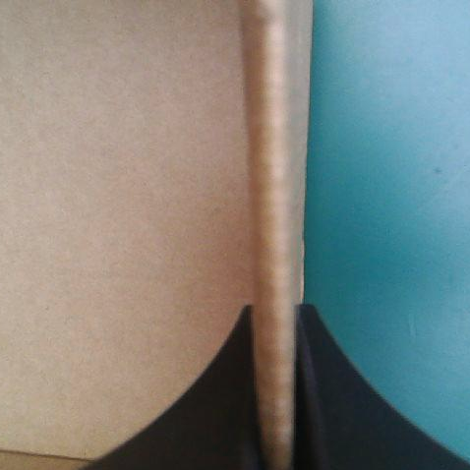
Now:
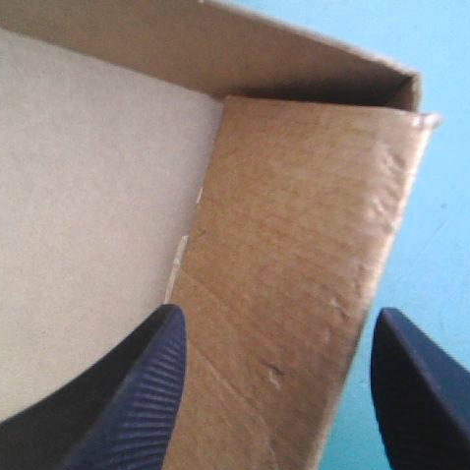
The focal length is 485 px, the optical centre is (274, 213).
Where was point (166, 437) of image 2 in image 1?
on the gripper
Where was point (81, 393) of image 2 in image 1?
on the gripper
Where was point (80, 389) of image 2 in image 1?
on the gripper
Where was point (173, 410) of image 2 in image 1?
on the gripper
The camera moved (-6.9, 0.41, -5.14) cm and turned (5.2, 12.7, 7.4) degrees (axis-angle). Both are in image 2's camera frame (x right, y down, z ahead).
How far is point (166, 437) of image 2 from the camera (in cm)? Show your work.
Match in image 1: it moves with the camera, so can't triangulate
Depth ≈ 10.6 cm
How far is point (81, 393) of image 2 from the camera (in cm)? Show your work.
Match in image 1: it moves with the camera, so can't triangulate
Depth ≈ 7.9 cm
